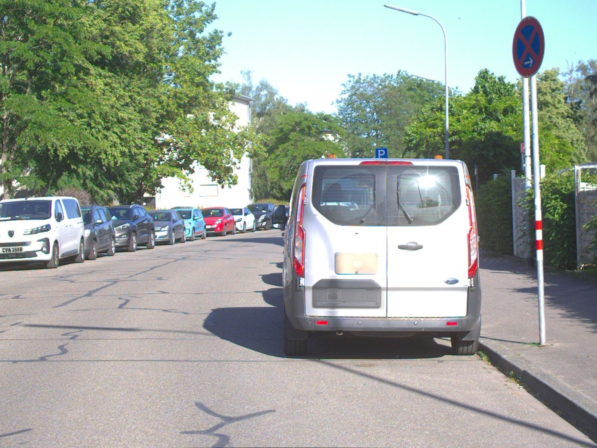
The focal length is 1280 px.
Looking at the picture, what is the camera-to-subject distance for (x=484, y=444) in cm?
827

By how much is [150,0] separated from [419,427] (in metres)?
67.3

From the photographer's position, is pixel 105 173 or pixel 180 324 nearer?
pixel 180 324

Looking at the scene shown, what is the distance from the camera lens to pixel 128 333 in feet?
49.8

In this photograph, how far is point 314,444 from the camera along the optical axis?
8.28 meters

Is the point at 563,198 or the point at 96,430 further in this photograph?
the point at 563,198

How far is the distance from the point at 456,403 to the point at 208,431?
2.20 metres

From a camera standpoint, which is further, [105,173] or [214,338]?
[105,173]

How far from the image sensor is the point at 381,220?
39.7ft

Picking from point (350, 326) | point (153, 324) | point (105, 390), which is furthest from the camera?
point (153, 324)

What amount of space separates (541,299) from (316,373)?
22.9 feet

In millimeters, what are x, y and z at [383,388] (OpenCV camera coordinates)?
(708, 1367, 10731)

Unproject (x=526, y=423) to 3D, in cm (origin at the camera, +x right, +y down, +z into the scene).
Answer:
(159, 138, 897)

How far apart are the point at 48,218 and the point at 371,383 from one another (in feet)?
75.0

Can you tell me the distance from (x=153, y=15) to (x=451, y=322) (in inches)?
2557

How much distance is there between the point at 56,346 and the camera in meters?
13.9

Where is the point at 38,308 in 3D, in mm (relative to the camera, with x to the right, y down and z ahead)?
(-3855, 1245, 18884)

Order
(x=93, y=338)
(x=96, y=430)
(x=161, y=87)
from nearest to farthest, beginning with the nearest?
1. (x=96, y=430)
2. (x=93, y=338)
3. (x=161, y=87)

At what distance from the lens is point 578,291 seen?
19140 millimetres

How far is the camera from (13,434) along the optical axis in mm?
8568

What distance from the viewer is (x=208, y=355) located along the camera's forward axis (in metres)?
13.1

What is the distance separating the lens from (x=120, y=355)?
1307 centimetres

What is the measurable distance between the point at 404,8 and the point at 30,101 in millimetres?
15731
